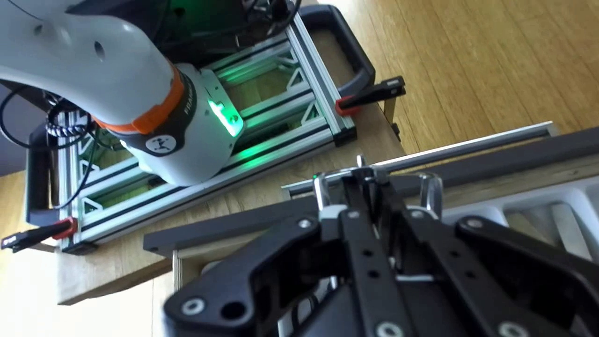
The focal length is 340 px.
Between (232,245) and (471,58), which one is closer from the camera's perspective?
(232,245)

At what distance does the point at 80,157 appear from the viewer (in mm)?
634

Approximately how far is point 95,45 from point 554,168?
518 mm

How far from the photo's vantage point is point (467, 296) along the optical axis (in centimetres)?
8.1

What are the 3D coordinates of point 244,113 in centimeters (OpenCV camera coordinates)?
(-10.1, -9.9, 60.1)

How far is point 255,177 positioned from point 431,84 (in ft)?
3.850

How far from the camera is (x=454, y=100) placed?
1.425 metres

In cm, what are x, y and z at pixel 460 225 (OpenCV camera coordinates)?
(5.8, 2.1, 12.5)

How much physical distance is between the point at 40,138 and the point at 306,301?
0.596 metres

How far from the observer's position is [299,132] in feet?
1.836

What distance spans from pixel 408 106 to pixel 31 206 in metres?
1.307

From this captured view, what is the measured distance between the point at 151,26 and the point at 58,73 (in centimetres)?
22.5

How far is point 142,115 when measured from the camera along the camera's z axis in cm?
41.7

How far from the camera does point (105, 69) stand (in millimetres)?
375

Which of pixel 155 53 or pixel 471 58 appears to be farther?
pixel 471 58

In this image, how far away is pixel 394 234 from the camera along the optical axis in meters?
0.143

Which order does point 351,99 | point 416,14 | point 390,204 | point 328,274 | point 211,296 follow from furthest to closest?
point 416,14 > point 351,99 > point 390,204 > point 328,274 > point 211,296

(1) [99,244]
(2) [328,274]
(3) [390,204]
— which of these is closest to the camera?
(2) [328,274]

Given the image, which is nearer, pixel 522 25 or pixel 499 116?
pixel 499 116

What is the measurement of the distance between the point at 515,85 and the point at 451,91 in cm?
24.2

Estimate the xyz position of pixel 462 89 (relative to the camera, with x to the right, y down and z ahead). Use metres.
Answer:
(0.671, -0.335, 1.437)

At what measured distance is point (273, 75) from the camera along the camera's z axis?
26.09 inches

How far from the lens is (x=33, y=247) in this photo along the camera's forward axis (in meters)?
0.582
